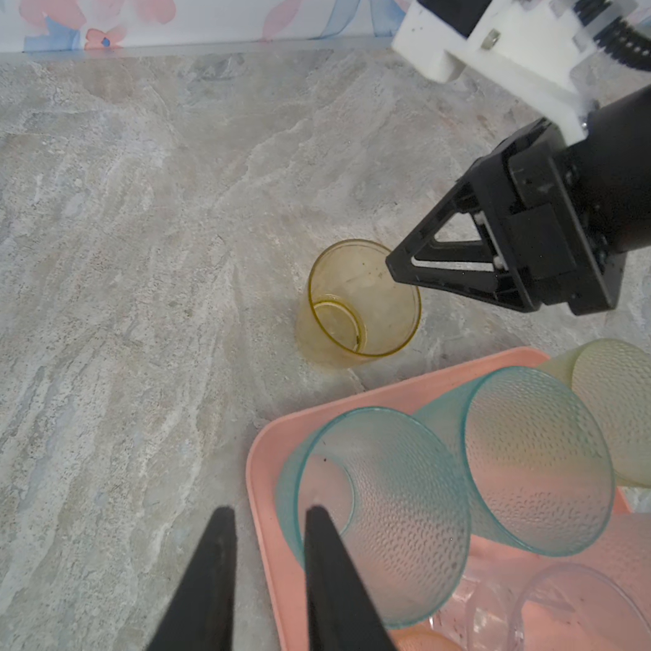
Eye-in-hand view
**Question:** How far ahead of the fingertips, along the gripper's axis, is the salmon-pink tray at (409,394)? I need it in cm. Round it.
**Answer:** about 19 centimeters

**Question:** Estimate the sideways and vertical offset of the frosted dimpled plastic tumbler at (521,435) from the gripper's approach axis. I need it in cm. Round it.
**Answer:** 12 centimeters right; 6 centimeters down

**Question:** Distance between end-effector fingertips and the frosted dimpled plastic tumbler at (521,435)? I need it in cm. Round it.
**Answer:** about 16 centimeters

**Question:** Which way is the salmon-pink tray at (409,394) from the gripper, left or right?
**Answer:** right

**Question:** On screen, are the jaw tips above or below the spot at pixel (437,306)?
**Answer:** below

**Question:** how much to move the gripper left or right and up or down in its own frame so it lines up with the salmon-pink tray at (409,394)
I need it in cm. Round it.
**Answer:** 11 centimeters right; 12 centimeters down

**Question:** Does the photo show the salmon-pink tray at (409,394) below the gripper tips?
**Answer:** no

